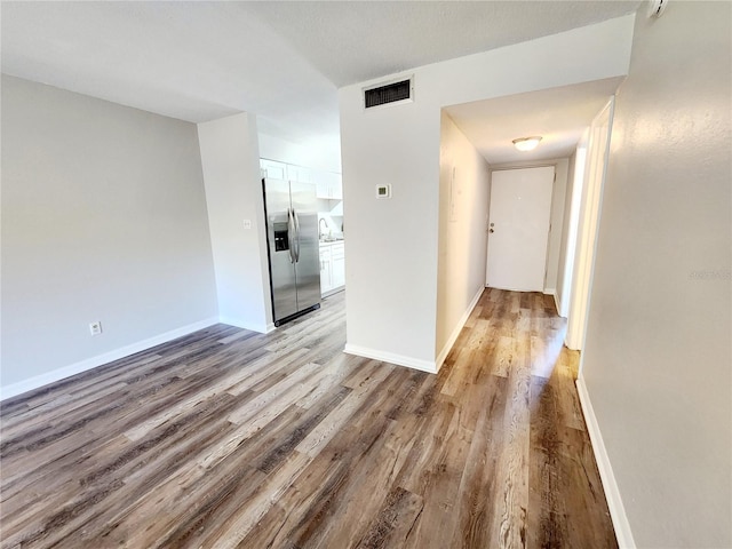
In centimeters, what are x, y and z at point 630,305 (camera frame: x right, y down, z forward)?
(127, 15, 142)

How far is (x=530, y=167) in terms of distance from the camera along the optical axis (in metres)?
4.68

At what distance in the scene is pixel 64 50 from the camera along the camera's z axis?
6.43 ft

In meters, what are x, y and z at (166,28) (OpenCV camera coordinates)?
(-1.18, -1.46, 1.75)

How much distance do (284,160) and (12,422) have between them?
3.60 m

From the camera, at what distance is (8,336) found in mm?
2344

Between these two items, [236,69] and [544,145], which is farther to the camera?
[544,145]

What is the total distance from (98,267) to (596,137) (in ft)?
15.2

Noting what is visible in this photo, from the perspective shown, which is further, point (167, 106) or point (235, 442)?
point (167, 106)

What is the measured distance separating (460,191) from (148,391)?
3312 mm

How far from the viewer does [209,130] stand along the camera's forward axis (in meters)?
3.44

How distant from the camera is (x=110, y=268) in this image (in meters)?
2.89

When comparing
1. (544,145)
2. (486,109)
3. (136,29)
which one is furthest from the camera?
(544,145)

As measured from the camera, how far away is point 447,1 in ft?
5.03

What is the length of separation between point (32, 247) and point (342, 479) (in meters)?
3.02

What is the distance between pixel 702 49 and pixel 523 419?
1.97 metres

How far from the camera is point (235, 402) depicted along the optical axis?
226 cm

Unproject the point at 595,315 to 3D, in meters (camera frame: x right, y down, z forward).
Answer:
(1.61, 0.28, 2.08)

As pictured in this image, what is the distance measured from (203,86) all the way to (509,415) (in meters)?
3.50

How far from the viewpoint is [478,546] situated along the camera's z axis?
1235 mm

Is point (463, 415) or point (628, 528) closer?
point (628, 528)

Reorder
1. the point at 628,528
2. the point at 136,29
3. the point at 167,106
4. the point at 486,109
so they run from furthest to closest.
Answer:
the point at 167,106 > the point at 486,109 > the point at 136,29 > the point at 628,528

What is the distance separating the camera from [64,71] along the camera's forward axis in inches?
87.4
